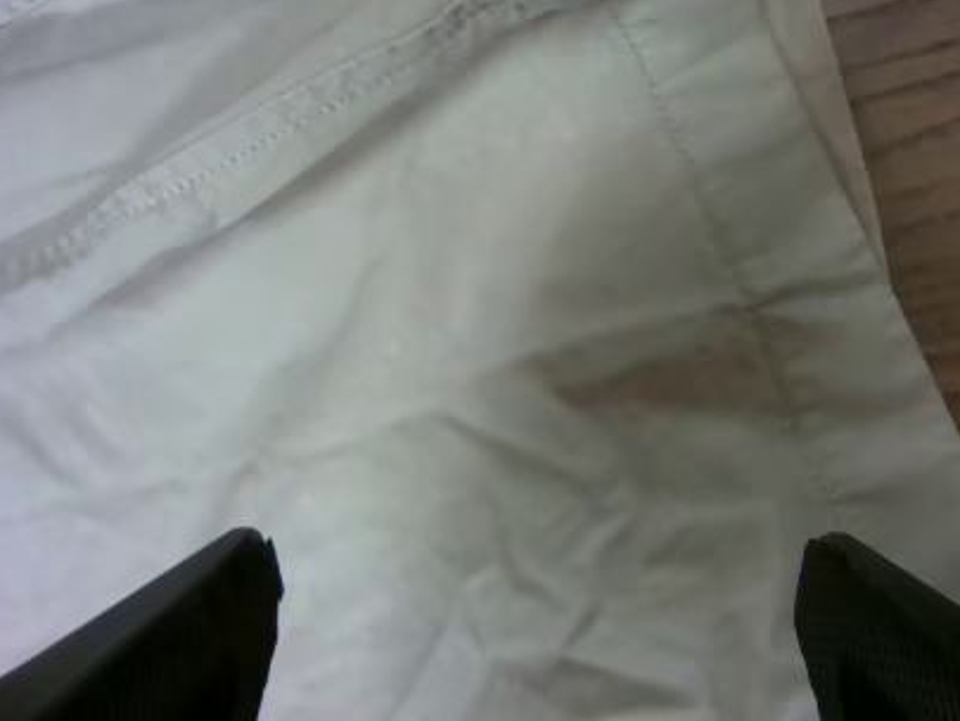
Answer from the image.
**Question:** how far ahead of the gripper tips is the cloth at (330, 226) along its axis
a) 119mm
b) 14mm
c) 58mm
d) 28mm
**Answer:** a

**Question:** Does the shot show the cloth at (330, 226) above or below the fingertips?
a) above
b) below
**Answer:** a

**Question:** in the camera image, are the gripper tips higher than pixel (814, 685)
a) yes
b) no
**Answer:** a

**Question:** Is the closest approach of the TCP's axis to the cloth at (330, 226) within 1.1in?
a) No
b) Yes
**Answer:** a

